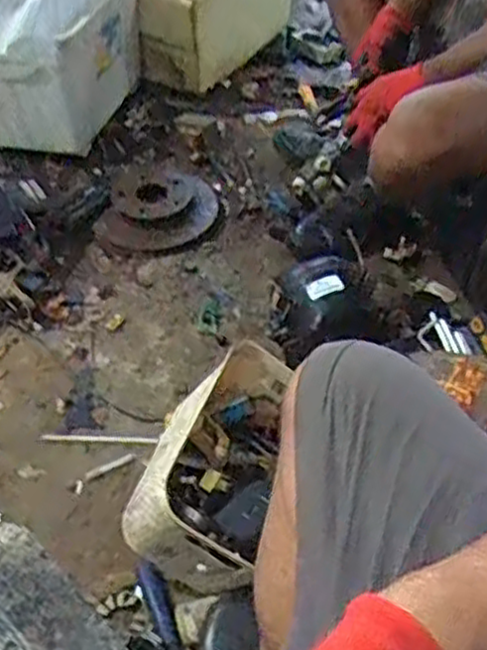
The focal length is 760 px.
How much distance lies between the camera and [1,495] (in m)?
1.020

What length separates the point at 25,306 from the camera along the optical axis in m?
1.264

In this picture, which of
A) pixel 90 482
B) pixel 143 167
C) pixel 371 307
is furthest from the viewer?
pixel 143 167

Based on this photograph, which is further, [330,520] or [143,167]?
[143,167]

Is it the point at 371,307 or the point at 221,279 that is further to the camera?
the point at 221,279

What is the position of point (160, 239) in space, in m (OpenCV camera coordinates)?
(-0.153, -0.156, 1.395)

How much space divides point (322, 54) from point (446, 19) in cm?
72.1

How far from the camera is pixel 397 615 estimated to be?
34.0cm

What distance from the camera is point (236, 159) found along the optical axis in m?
1.551

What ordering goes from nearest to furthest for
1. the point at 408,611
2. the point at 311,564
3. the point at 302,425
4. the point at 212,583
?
the point at 408,611, the point at 311,564, the point at 302,425, the point at 212,583

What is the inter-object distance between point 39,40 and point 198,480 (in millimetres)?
869

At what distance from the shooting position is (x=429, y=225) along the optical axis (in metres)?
1.307

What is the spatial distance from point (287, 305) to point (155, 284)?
266 millimetres

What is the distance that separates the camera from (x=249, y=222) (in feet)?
4.722

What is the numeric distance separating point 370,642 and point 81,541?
714 millimetres

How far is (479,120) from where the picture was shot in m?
1.054

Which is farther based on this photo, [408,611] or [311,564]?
[311,564]

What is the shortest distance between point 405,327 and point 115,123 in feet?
2.577

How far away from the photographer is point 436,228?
51.50 inches

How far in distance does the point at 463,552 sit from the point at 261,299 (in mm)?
946

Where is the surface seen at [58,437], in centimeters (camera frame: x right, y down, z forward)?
(-26.9, 16.3, 109.6)

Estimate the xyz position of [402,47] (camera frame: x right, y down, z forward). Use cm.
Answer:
(27.0, -47.2, 129.3)

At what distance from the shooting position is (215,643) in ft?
2.761
